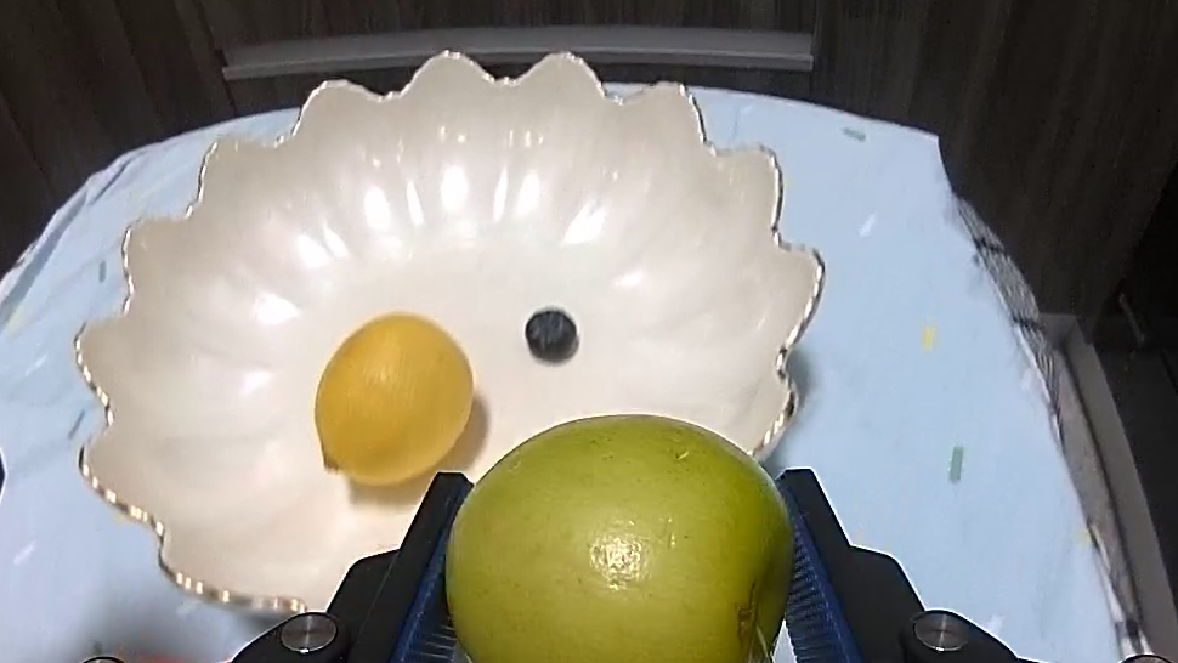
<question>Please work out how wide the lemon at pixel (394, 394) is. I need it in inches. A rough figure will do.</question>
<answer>~2 inches</answer>
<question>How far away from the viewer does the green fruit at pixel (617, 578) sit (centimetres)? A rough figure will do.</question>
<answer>~8 centimetres</answer>
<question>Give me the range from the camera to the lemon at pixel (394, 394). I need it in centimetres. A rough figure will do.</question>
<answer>~23 centimetres</answer>
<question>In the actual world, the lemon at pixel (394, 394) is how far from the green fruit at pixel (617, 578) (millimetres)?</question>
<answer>~172 millimetres</answer>
